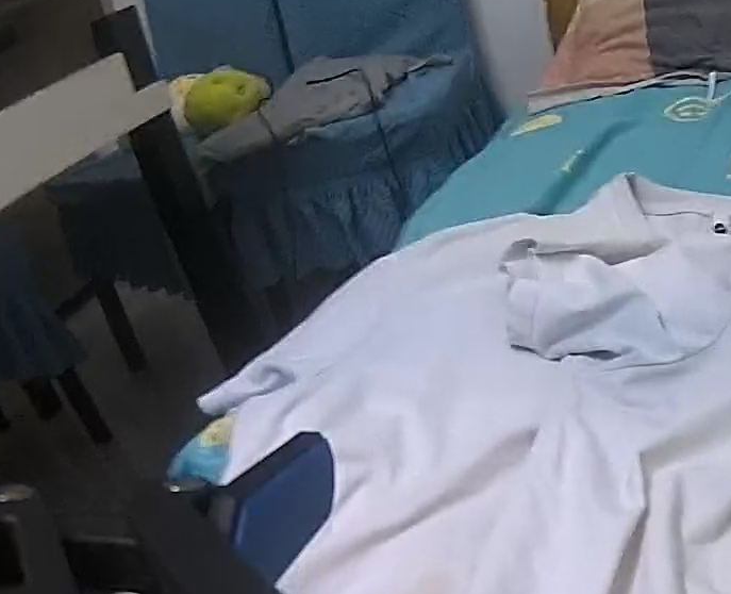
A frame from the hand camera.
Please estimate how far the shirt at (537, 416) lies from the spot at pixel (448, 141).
approx 83 centimetres

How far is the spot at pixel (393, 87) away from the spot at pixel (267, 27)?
Somewhere around 39 centimetres.

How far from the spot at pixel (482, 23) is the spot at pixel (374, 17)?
Approximately 20 centimetres.

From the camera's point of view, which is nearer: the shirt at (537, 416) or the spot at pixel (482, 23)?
The shirt at (537, 416) is closest.

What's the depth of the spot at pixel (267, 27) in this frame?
Somewhere near 147 centimetres.

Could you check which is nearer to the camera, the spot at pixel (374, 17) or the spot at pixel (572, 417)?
The spot at pixel (572, 417) is in front.

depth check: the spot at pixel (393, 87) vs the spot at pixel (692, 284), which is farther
The spot at pixel (393, 87).

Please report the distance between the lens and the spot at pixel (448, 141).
Depth: 120 centimetres.

